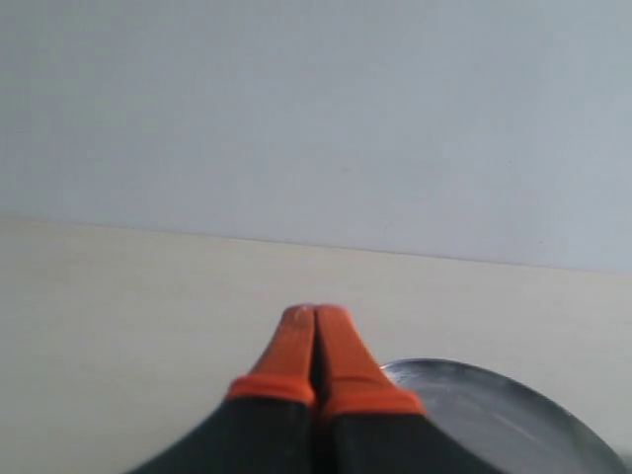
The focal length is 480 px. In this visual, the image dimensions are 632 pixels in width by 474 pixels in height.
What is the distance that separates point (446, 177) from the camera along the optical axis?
0.681 m

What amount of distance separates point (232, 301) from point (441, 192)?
0.332 metres

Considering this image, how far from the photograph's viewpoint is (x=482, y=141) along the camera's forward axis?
0.661m

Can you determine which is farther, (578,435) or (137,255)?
(137,255)

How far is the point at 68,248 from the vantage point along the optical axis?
0.609 metres

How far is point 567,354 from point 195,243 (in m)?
0.480

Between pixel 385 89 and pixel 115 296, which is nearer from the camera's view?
pixel 115 296

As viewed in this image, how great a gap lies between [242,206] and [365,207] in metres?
0.174

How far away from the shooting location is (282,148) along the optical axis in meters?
0.642

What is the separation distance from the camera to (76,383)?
42.1cm

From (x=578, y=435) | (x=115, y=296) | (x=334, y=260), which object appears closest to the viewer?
(x=578, y=435)

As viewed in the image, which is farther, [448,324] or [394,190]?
[394,190]

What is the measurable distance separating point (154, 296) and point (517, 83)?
1.698 ft

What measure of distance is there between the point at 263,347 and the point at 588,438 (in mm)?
307

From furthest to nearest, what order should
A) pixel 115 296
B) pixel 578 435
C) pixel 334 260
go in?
pixel 334 260 > pixel 115 296 > pixel 578 435

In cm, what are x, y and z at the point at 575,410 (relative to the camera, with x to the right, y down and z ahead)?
(25.5, 19.0, 47.9)

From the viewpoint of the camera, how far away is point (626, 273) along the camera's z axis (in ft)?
2.560

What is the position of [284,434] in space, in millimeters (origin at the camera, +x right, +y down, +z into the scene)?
(-4, 30, 67)

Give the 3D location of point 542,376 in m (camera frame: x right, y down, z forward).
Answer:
(0.242, 0.171, 0.519)

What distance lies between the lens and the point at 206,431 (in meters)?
0.067

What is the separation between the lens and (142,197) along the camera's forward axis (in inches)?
25.84

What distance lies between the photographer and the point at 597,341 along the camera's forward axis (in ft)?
1.950
